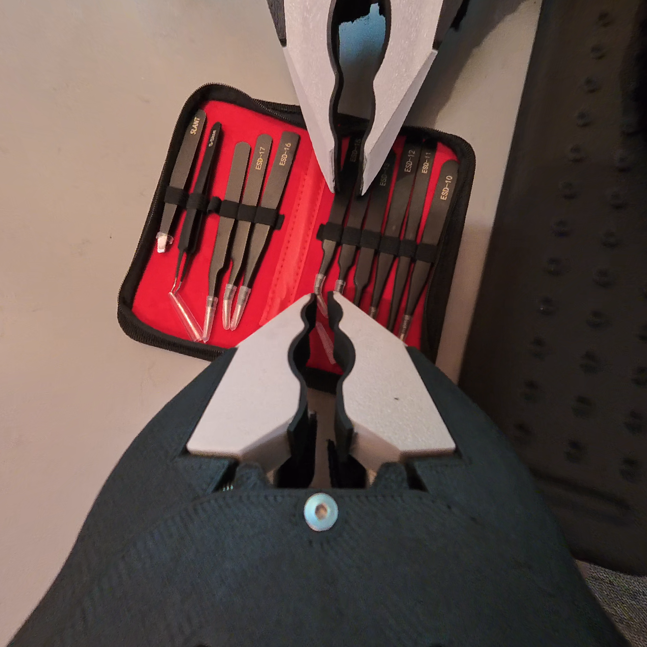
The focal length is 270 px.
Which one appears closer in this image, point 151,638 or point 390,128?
point 151,638

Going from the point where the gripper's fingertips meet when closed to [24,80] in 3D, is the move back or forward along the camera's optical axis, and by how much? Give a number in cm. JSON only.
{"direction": "forward", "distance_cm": 4.2}

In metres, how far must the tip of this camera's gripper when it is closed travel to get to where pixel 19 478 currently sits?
0.208

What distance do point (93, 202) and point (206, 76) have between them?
116 millimetres

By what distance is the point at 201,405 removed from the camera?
7.4 cm

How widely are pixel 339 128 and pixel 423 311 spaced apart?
12.5 cm

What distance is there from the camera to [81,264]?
17.5 cm

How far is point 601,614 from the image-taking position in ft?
0.135

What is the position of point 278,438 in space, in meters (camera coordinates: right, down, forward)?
(-0.011, 0.028, 0.067)

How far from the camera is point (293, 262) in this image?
6.42 inches

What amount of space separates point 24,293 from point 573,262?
0.323 meters

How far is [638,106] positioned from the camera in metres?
0.147

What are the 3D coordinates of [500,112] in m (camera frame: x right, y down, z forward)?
(0.113, -0.135, 0.174)

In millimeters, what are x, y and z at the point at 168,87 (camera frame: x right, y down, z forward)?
(-107, -164, 188)

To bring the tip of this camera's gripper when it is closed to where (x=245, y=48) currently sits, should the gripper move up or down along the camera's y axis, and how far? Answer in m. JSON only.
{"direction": "up", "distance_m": 0.176}

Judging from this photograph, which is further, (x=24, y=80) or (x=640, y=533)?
(x=24, y=80)

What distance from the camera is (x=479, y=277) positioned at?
0.162 m

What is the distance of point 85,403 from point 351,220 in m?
0.194

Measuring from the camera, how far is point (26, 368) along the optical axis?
0.168 meters

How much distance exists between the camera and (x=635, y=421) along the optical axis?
0.129 metres

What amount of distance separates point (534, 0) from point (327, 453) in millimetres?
323

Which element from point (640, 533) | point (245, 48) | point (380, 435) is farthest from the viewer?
point (245, 48)

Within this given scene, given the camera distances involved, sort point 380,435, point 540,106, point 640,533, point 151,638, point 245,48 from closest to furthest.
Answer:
1. point 151,638
2. point 380,435
3. point 640,533
4. point 540,106
5. point 245,48

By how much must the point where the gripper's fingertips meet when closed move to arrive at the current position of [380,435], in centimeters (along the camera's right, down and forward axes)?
(1.4, 4.3, -8.5)

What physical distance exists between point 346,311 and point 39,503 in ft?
0.690

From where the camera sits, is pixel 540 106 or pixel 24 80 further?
pixel 24 80

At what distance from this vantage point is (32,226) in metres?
0.180
